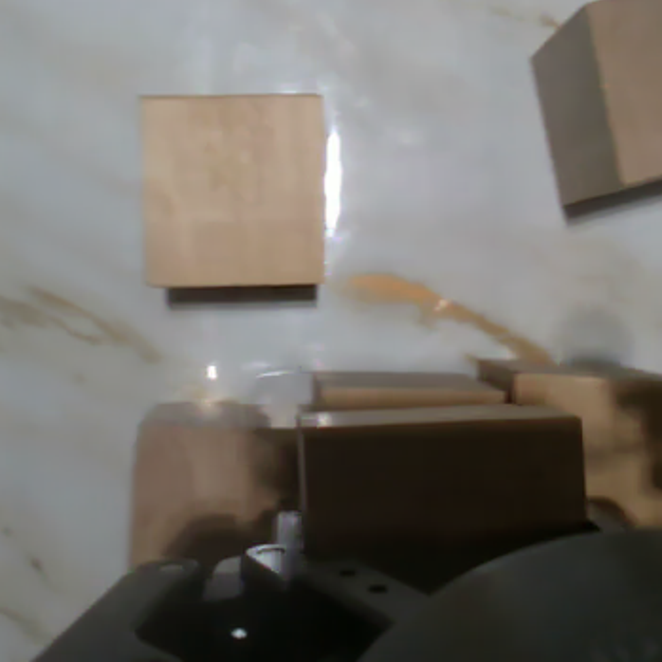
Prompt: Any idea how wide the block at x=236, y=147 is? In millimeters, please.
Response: Something like 55 mm.

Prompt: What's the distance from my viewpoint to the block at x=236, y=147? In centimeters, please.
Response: 26.9 cm or so.

